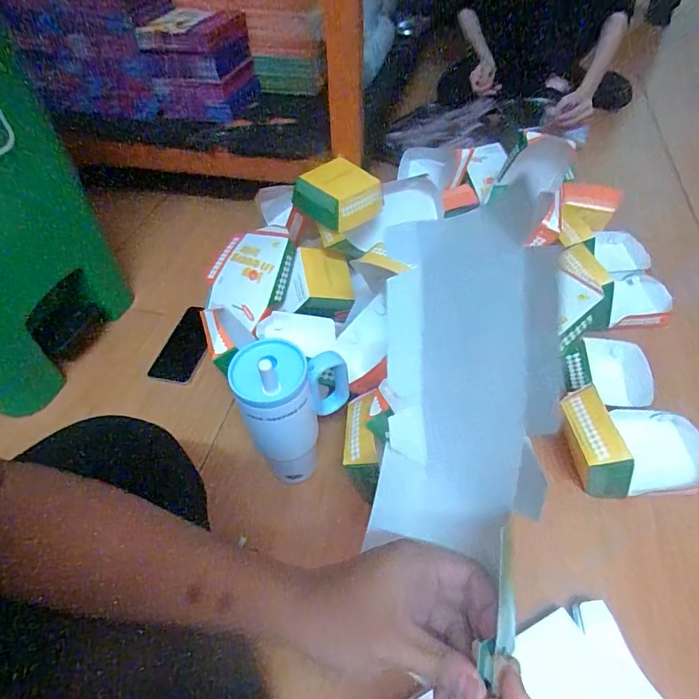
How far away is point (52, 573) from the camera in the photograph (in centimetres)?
30.7

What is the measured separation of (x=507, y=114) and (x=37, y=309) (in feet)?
3.68

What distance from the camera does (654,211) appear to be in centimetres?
89.7

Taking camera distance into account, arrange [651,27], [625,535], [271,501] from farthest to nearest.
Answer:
1. [651,27]
2. [271,501]
3. [625,535]

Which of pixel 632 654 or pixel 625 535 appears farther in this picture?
pixel 625 535

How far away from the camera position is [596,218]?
0.81 metres

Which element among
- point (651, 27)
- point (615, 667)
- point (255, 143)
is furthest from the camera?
point (651, 27)

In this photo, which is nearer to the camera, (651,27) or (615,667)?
(615,667)

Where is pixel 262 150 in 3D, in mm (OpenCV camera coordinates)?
(-173, -395, 893)

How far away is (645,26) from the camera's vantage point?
5.040 feet

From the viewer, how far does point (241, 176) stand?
100.3 cm

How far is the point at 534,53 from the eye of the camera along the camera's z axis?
1025 mm

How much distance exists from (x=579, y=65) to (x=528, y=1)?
0.23 meters

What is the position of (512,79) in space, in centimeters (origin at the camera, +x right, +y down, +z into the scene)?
(38.1, -63.2, 105.4)

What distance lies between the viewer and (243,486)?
0.65m

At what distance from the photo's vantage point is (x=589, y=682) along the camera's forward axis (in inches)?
17.40

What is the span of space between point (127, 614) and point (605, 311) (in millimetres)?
717

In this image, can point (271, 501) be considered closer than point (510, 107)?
Yes

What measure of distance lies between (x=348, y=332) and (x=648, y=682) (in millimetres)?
506

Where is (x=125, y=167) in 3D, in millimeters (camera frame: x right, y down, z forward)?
(-527, -429, 1061)

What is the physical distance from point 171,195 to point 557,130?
2.898 feet

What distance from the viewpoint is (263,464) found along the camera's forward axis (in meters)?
0.66

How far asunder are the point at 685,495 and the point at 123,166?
47.59 inches
